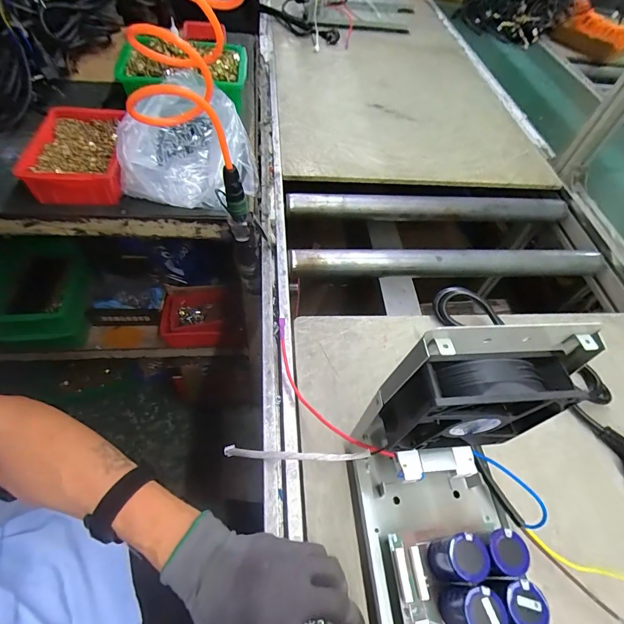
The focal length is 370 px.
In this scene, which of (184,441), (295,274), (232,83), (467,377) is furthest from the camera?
(184,441)

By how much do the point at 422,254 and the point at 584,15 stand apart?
140.7 cm

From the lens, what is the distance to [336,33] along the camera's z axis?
3.588 feet

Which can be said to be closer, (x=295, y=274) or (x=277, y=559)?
(x=277, y=559)

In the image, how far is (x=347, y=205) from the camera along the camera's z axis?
0.718 metres

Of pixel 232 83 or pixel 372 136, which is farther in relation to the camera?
pixel 372 136

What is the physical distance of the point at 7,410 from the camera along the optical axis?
370mm

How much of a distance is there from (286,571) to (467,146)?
851 millimetres

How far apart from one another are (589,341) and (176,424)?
1.143 meters

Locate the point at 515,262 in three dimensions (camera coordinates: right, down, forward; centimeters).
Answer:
(37.5, -9.0, 67.9)

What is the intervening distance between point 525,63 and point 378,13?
0.501 metres

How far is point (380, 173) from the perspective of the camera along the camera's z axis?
2.453 ft

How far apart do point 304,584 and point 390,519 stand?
0.371ft

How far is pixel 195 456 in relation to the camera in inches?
44.61

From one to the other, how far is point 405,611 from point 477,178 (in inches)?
29.97

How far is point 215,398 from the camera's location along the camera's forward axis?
3.749 ft

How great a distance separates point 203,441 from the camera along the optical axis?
1.149m

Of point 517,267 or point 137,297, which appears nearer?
point 517,267

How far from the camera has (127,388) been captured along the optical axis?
118.0cm

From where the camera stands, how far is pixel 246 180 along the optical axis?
67.8cm

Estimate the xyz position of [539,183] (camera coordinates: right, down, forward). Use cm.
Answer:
(49.7, -28.0, 80.7)

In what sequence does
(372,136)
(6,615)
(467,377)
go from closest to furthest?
(467,377) < (6,615) < (372,136)

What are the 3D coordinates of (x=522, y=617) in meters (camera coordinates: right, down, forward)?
(0.163, 0.237, 0.286)
